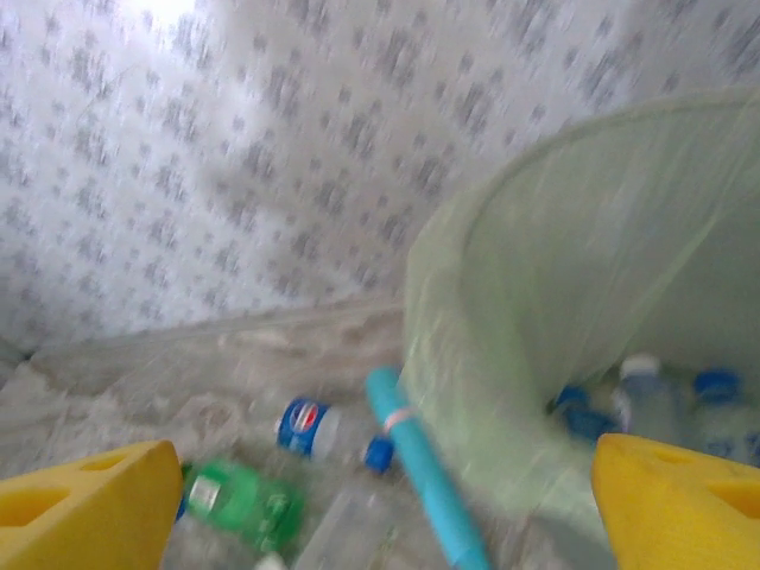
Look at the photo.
> In the image, should the teal tube move up or down to reach the blue-capped bottle located at (317, 430)?
Up
> Would a person carrying the blue-capped bottle located at (317, 430) over to the teal tube have to move it toward the right or the left side of the photo?
Right
> For the blue cap located at (378, 457), the stationary target, which direction must the green bottle located at (228, 495) be moved horizontally in the image?
Right
